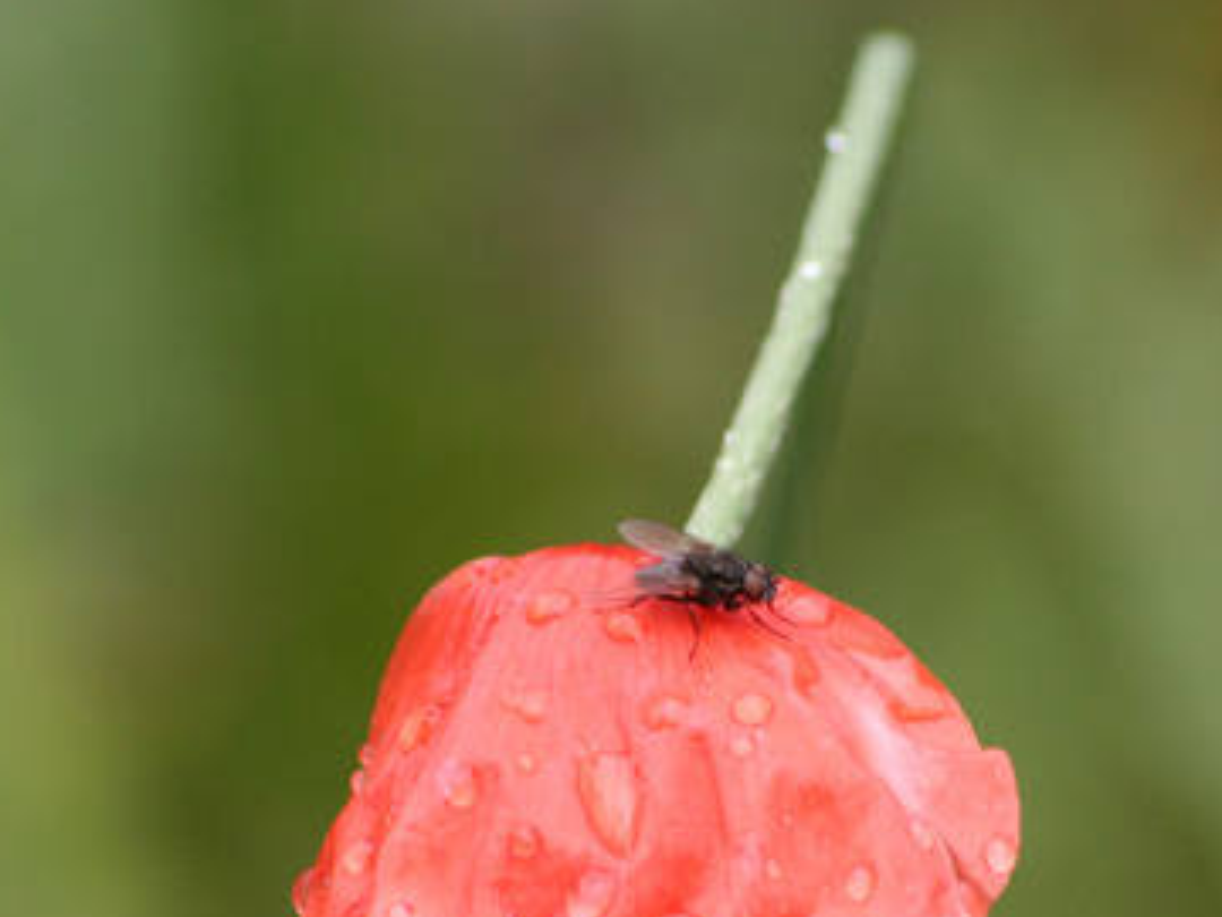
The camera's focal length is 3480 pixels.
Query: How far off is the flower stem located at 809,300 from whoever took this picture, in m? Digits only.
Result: 0.146
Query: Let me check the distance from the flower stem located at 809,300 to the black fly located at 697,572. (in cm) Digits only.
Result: 1.2
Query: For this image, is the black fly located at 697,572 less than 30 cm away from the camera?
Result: yes
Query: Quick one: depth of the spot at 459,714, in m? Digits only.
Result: 0.150
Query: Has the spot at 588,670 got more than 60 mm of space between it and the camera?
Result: yes
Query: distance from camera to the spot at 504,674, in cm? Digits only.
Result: 15.0
